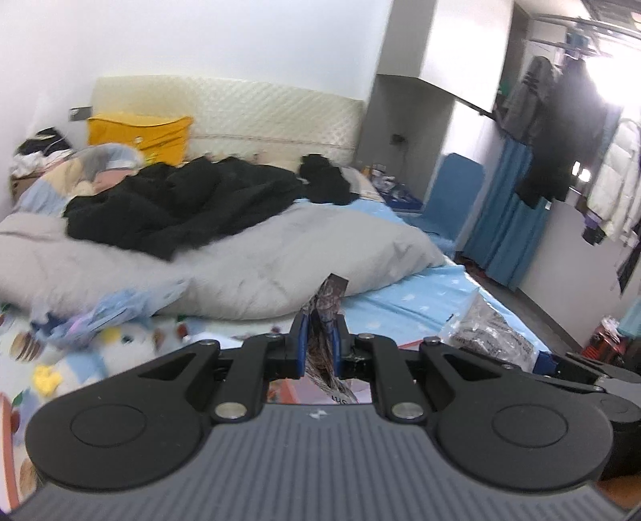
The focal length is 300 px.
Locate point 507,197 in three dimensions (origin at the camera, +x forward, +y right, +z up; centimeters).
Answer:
(213.9, 158.2, 45.1)

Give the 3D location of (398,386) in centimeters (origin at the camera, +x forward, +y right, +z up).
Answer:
(7.1, 2.0, -3.5)

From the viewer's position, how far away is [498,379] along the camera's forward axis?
0.065 meters

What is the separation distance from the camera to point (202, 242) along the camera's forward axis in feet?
2.435

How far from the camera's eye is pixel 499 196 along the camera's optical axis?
2.212 m

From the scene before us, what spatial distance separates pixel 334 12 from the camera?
1579 mm

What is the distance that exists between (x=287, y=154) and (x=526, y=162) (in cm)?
191.9

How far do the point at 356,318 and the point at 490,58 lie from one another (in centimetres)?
207.4

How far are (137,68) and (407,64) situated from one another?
170.8 cm

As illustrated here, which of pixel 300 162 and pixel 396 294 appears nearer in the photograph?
pixel 396 294

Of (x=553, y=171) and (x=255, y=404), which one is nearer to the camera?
(x=255, y=404)

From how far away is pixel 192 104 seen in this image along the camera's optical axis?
1.549 metres

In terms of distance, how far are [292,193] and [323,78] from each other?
1310 mm

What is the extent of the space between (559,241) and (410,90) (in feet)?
5.480

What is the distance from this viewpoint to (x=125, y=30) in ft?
3.877

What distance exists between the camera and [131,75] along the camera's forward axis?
1.316 m

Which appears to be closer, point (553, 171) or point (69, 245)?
point (69, 245)

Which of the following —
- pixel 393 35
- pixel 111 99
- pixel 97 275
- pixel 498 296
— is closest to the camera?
pixel 97 275

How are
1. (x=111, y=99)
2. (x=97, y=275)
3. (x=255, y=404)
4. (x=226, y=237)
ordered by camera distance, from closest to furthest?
(x=255, y=404) → (x=97, y=275) → (x=226, y=237) → (x=111, y=99)

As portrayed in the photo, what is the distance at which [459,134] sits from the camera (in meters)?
1.838

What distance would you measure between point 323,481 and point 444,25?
6.863 ft

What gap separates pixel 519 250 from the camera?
81.17 inches

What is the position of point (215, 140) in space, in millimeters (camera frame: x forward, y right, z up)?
(1702, -650, 691)
